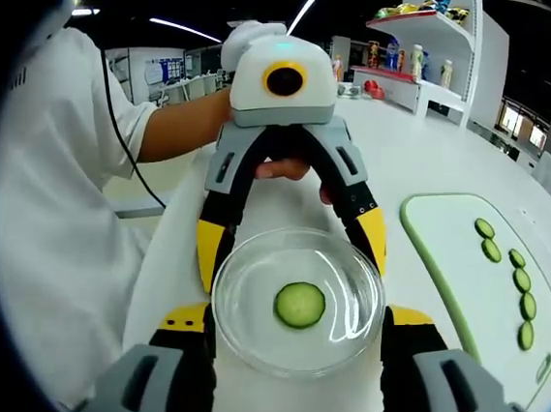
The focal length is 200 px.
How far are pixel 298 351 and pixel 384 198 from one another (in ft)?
0.599

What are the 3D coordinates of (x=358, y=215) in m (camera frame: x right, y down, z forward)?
(0.055, 0.006, 0.128)

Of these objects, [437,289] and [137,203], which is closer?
[437,289]

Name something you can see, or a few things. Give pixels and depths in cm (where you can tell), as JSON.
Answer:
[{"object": "cutting board", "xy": [463, 267], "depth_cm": 11.7}, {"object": "dish", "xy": [298, 301], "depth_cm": 12.0}, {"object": "white shelf", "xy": [434, 40]}]

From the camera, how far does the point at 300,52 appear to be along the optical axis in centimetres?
9.9

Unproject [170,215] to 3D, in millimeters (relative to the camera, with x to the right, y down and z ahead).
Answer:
(-113, 9, 199)

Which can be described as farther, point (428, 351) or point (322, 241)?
point (322, 241)

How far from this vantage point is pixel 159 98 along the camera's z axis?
506.5 centimetres

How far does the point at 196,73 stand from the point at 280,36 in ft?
24.333

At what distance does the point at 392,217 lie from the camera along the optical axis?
18.3 centimetres

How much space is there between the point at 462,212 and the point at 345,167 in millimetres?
184

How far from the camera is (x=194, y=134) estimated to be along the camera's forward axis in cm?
24.3

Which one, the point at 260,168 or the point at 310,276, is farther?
the point at 260,168

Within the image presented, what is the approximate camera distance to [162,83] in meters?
5.052

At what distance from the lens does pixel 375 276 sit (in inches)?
4.81

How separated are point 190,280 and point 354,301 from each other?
0.120m

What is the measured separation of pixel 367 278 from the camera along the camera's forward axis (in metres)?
0.125

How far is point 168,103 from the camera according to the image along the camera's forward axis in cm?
515.0
